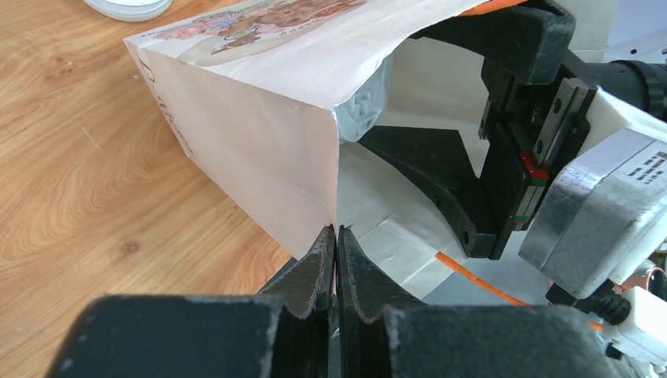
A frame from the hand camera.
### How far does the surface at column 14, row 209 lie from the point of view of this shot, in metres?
0.275m

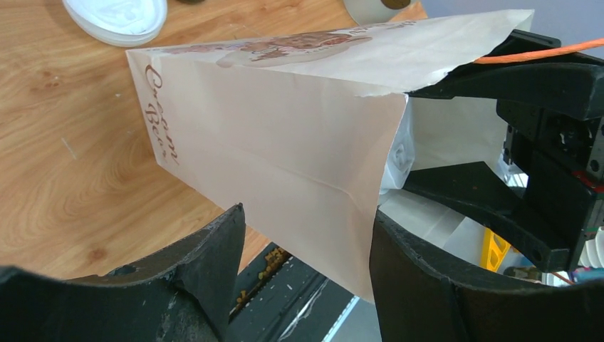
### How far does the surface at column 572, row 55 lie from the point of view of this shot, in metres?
0.142m

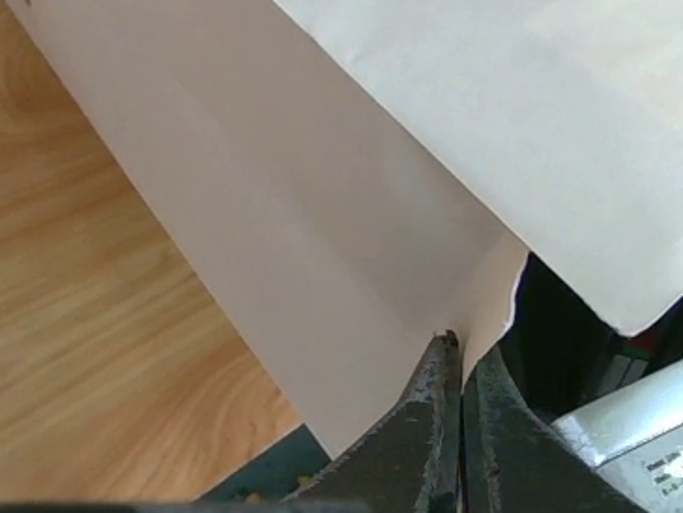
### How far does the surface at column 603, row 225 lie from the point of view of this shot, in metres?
0.106m

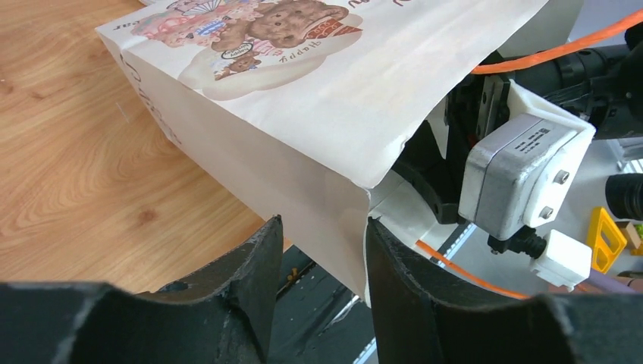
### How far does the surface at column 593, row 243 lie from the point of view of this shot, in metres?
0.588m

